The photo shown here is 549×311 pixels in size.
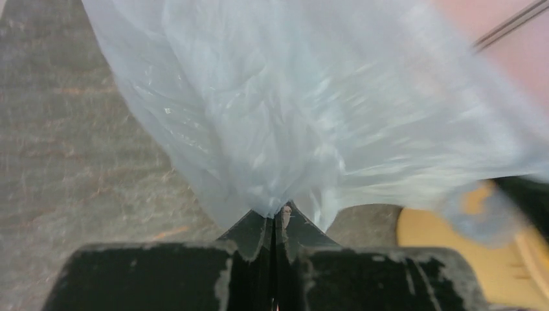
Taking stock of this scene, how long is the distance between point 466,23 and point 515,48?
0.152 meters

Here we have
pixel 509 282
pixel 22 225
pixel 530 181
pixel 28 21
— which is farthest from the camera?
pixel 28 21

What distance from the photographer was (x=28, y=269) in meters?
0.341

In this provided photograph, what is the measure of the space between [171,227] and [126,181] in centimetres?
9.7

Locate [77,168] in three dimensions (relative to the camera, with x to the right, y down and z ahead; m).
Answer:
(-0.287, 0.017, 0.395)

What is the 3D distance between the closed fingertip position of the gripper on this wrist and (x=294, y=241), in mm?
73

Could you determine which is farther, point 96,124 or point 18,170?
point 96,124

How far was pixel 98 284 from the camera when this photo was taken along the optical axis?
3.0 centimetres

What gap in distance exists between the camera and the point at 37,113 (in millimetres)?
396

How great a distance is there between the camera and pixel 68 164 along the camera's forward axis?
1.286 ft

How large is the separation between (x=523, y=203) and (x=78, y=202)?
49.0 centimetres

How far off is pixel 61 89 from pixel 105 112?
68mm

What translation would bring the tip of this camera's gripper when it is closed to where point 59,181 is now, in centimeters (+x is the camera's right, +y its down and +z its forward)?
(-30.0, 1.6, 23.2)

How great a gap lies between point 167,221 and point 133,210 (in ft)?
0.164

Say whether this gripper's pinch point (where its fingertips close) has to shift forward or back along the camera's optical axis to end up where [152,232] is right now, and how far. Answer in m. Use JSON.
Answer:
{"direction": "forward", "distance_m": 0.258}

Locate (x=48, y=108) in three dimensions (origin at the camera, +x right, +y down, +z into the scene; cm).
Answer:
(-33.6, -7.0, 40.3)

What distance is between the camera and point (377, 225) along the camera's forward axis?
573 millimetres

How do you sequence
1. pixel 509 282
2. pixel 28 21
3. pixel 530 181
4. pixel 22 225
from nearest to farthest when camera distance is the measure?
pixel 530 181
pixel 22 225
pixel 509 282
pixel 28 21

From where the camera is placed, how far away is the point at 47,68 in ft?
1.374

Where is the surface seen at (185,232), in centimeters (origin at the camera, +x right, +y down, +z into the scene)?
(-14.2, 11.6, 42.5)

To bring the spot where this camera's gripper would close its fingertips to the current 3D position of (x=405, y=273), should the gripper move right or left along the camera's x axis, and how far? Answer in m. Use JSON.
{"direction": "right", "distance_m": 0.016}

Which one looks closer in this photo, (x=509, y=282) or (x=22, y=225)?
(x=22, y=225)

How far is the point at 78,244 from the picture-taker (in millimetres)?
368

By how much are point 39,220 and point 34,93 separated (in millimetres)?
185

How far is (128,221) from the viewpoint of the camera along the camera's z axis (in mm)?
399

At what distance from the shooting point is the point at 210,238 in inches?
17.13
